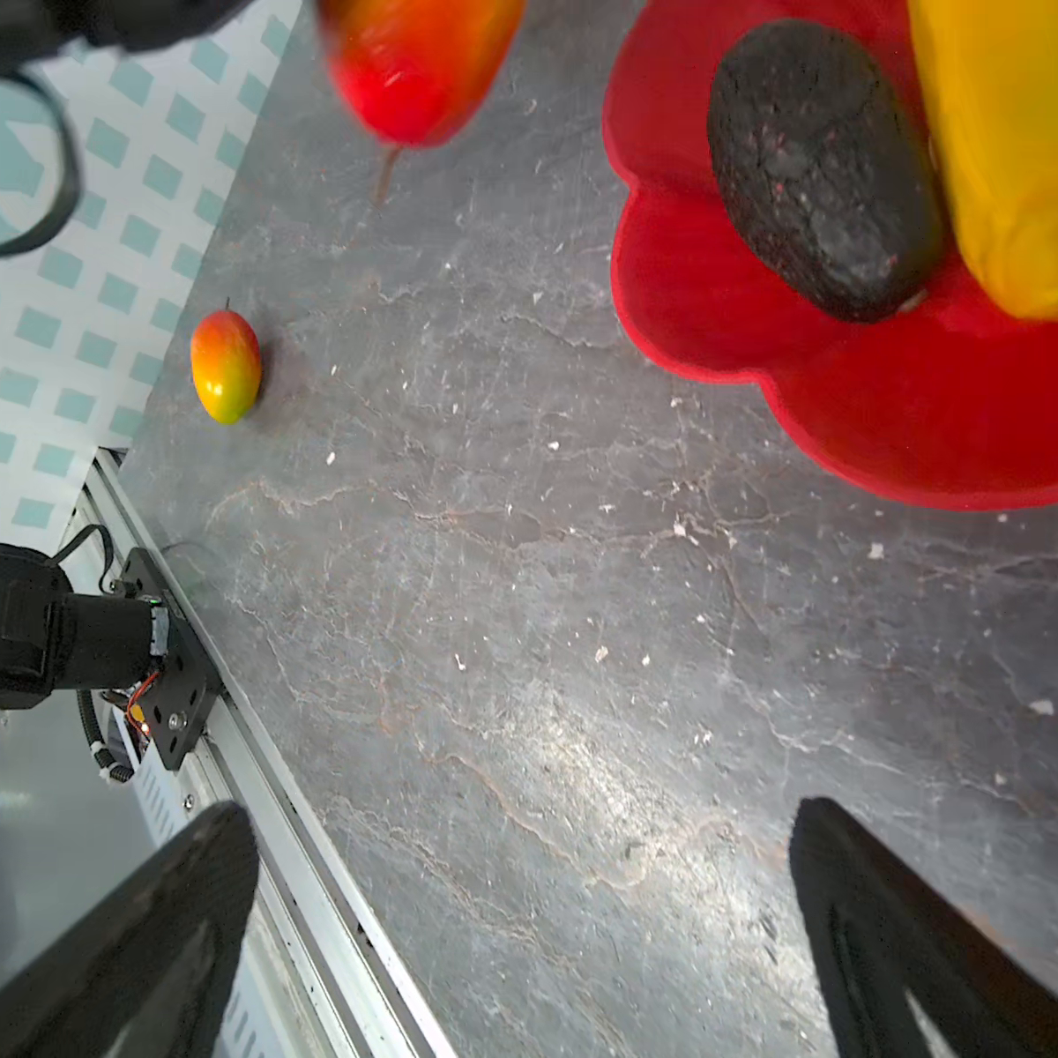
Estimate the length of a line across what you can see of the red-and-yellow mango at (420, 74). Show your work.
Real size ≈ 4.1 cm
Edge pixels: (329, 74), (496, 74)
Size in pixels = 496 - 329 = 167 px
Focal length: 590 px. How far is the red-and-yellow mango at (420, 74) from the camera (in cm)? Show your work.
Distance = focal length × real size / size in pixels = 590 × 4.1 / 167 = 14.5 cm
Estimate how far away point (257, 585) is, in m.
0.40
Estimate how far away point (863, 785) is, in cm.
17.3
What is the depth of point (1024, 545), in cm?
16.3
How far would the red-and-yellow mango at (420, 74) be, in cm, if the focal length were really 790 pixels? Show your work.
Distance = focal length × real size / size in pixels = 790 × 4.1 / 167 = 19.4 cm
